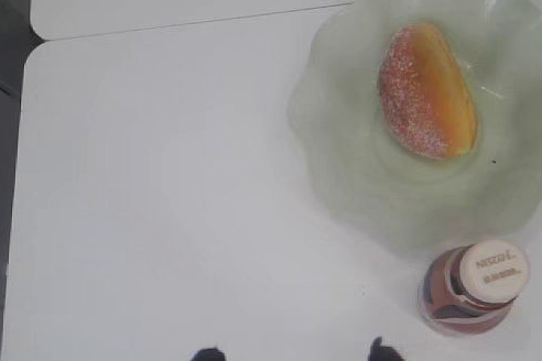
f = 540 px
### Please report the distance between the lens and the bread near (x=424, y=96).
Looks like 403 millimetres.

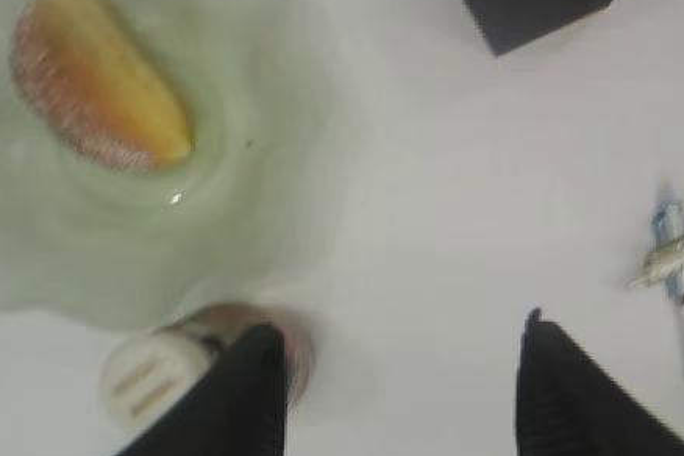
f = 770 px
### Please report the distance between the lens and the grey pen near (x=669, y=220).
Looks like 390 millimetres.

